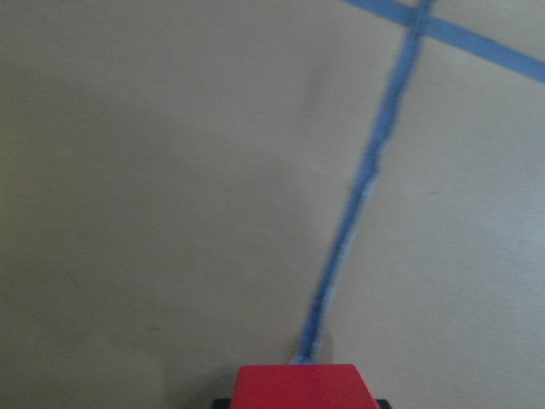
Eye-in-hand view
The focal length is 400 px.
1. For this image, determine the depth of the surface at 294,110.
About 0.181 m.
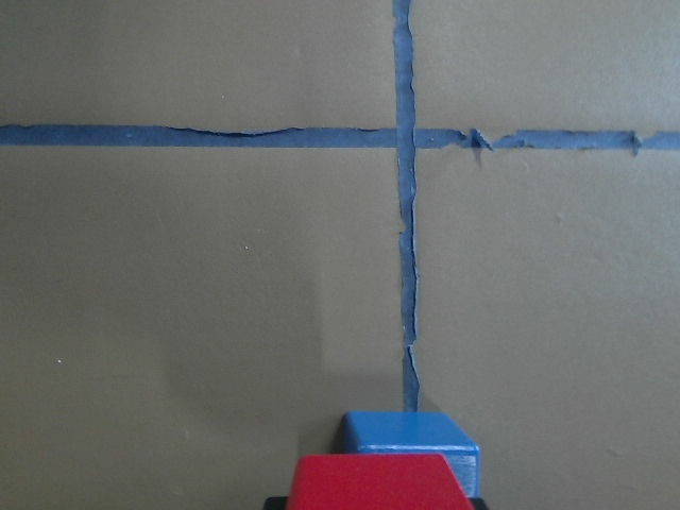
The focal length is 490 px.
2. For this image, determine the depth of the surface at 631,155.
About 0.264 m.
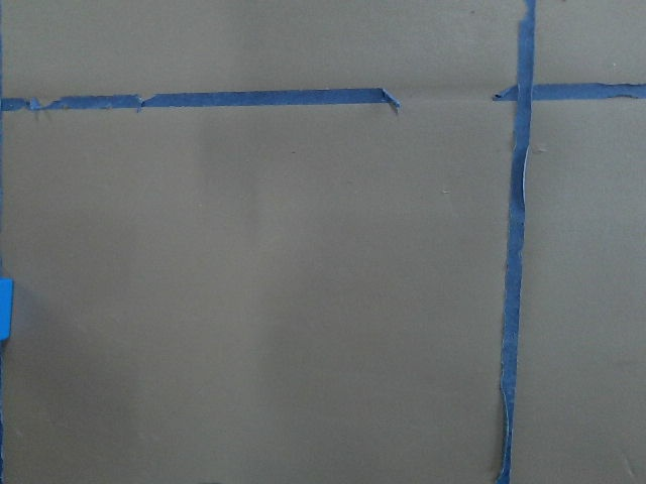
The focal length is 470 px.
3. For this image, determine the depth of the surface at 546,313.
About 0.302 m.
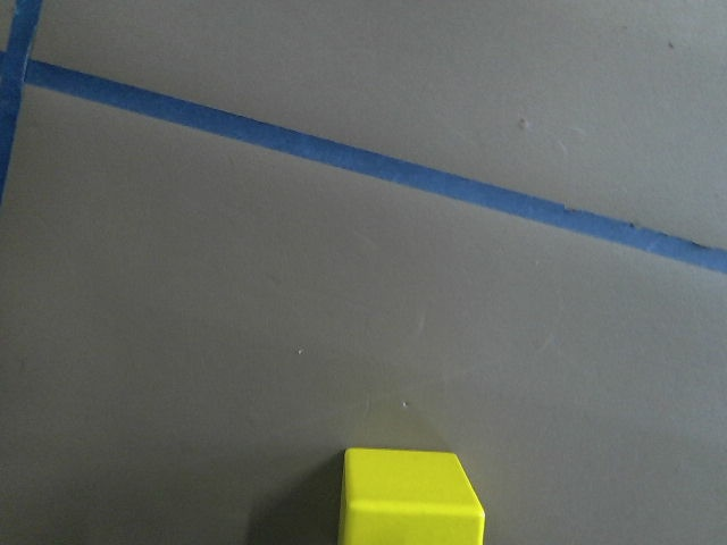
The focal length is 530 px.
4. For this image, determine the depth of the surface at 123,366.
About 0.227 m.
